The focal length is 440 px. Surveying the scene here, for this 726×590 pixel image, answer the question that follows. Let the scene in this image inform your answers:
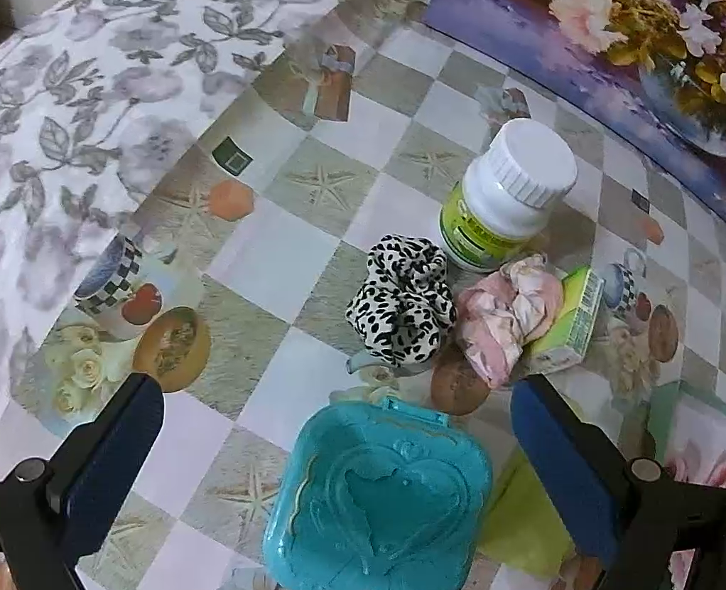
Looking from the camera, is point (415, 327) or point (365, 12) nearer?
point (415, 327)

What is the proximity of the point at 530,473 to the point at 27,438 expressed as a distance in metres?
0.306

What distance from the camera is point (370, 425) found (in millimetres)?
161

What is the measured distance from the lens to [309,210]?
0.943 ft

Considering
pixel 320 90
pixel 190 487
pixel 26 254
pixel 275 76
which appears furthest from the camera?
pixel 320 90

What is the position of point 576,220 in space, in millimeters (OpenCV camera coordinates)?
(184, -60, 338)

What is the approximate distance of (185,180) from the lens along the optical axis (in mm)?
259

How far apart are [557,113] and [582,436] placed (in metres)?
0.402

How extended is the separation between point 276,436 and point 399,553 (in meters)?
0.111

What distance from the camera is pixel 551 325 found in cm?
25.5

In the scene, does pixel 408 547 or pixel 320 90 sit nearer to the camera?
pixel 408 547

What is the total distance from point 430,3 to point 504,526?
0.471 metres

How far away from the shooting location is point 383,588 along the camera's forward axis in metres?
0.137

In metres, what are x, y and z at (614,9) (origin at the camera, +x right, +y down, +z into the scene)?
(0.257, -0.272, 0.309)

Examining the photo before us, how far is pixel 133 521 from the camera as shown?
0.195 metres

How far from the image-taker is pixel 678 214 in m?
0.377

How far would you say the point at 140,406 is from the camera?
95 millimetres

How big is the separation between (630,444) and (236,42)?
478mm

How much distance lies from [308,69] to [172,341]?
0.793 feet

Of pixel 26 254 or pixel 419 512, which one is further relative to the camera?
pixel 26 254

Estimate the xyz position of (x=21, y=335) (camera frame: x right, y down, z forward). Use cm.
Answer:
(-21.4, 3.2, 21.4)

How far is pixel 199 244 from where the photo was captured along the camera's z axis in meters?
0.257

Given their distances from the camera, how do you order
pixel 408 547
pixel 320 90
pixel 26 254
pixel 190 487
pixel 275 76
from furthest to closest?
pixel 320 90 → pixel 275 76 → pixel 26 254 → pixel 190 487 → pixel 408 547
